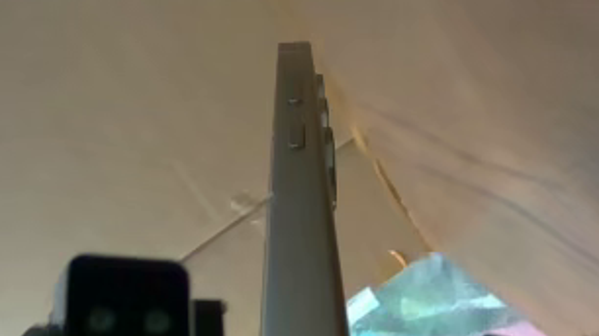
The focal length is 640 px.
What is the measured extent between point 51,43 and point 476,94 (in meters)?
0.480

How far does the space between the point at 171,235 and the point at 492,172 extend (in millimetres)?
439

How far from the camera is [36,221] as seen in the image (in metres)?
0.744

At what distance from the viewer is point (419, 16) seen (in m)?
0.437

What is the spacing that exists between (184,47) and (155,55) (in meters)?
0.035

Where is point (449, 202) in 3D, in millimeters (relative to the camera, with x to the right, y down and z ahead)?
(156, 36, 666)

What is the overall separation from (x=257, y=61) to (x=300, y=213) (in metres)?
0.683

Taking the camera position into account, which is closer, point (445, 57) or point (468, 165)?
point (445, 57)

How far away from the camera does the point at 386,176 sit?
85.4 cm

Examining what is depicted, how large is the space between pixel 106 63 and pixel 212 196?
0.669 ft

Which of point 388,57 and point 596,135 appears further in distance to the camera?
point 388,57

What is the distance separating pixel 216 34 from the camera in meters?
0.743

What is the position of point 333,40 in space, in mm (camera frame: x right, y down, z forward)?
(35, -132, 663)

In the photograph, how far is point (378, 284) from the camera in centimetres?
91.5

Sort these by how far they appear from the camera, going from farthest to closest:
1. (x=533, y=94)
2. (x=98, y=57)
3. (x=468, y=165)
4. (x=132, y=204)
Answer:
(x=132, y=204), (x=98, y=57), (x=468, y=165), (x=533, y=94)

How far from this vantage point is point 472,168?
0.534 metres

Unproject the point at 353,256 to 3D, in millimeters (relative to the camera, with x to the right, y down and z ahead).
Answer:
(75, 126, 893)

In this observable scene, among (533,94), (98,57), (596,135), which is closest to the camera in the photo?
(596,135)

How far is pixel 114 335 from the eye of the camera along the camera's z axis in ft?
0.626

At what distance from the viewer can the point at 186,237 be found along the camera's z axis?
80.3 cm

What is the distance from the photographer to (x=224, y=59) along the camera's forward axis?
2.473 feet

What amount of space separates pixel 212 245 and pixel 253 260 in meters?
0.062

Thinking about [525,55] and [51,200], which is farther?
[51,200]
